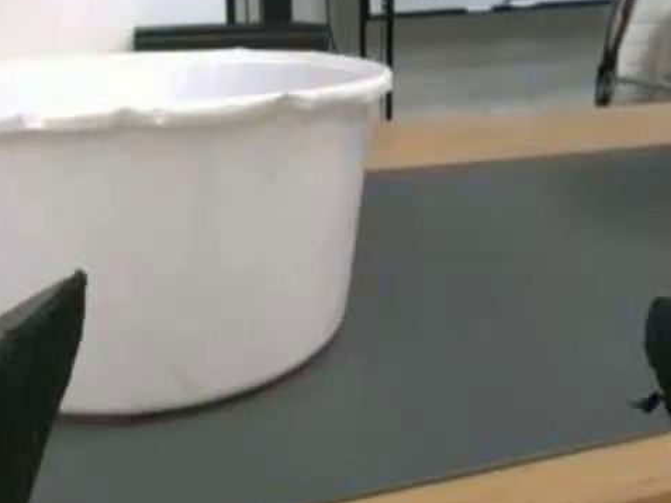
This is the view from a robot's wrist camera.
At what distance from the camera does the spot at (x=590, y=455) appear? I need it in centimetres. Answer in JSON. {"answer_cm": 25.6}
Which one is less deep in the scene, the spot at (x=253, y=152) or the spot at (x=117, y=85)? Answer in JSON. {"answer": "spot at (x=253, y=152)"}
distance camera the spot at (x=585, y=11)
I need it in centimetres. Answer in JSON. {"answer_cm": 328.6}
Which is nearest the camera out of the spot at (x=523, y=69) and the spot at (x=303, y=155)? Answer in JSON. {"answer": "spot at (x=303, y=155)"}
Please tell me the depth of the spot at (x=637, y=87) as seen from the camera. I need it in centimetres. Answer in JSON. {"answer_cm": 226.5}
